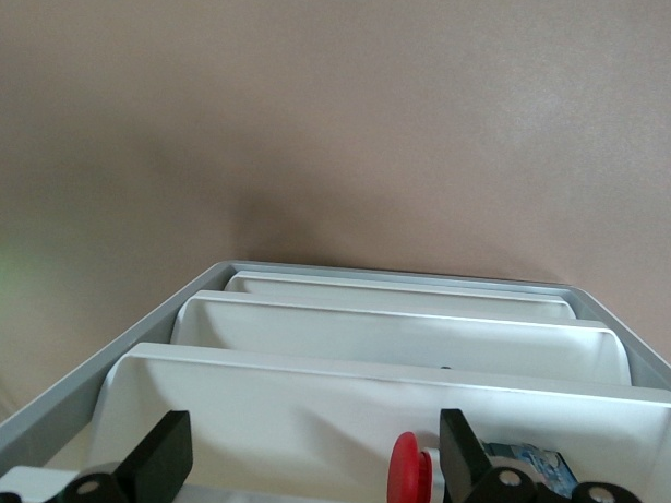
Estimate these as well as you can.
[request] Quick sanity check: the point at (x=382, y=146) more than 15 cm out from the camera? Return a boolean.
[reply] True
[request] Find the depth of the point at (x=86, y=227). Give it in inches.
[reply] 14.6 in from the camera.
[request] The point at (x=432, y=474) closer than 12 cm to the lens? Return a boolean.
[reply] False
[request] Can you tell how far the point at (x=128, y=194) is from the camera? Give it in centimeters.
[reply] Close to 35.5 cm.
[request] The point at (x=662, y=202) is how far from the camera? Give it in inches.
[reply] 11.4 in from the camera.
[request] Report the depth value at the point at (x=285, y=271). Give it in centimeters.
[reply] I'd estimate 33.8 cm.
